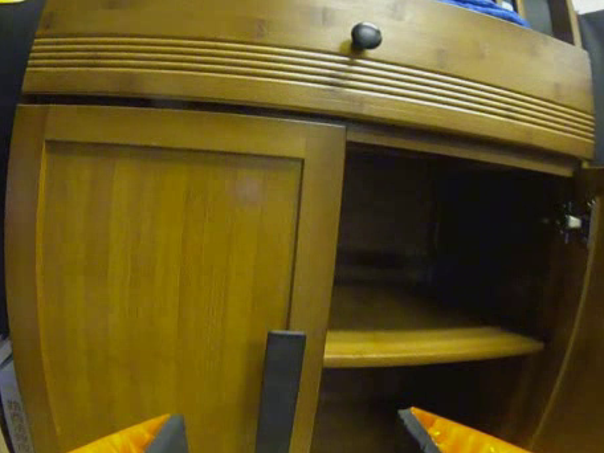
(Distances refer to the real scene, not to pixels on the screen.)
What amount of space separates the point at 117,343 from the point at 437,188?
23.52 inches

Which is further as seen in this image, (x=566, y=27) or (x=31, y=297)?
(x=566, y=27)

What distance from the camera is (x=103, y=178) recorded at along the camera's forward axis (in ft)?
1.031

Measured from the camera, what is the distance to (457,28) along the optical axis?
354 millimetres

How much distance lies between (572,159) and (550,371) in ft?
0.864

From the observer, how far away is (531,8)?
95.9 cm

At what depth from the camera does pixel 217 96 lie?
1.054ft

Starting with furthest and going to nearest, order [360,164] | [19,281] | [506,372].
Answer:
[360,164] > [506,372] > [19,281]

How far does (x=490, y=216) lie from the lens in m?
0.556

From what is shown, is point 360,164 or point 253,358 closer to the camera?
point 253,358

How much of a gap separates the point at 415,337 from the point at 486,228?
0.237 metres

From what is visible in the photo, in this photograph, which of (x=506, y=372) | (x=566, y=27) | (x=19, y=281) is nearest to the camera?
(x=19, y=281)

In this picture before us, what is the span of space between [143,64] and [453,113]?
0.903ft

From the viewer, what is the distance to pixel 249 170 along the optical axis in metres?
0.339

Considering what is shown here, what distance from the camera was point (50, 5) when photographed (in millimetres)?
283

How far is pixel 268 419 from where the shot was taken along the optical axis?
329 millimetres

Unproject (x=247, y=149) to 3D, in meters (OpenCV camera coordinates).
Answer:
(-0.044, -0.071, 0.334)

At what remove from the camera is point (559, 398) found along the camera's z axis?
36.7cm

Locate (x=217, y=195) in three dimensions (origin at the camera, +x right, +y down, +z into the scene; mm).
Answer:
(-68, -28, 336)

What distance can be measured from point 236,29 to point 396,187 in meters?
0.496

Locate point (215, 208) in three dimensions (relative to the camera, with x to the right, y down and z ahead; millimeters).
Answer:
(-70, -16, 336)

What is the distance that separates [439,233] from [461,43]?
42.8cm

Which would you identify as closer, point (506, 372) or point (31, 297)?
point (31, 297)
